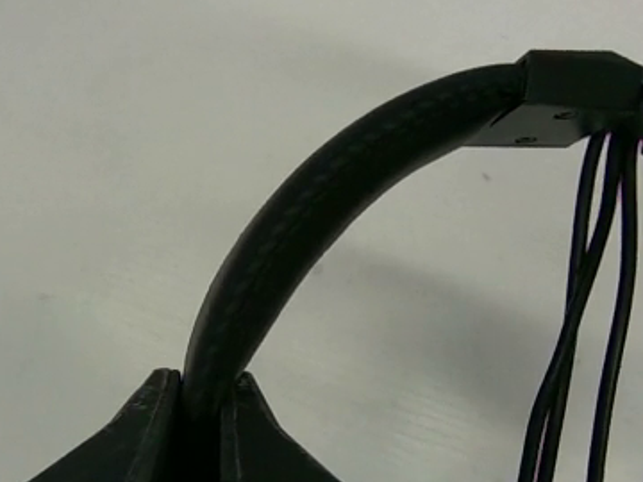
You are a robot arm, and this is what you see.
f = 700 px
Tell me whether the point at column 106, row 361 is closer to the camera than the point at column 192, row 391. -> Nope.
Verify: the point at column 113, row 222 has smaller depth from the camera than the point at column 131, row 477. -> Nope.
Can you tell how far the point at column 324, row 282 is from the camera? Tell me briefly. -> 35.8 cm or so.
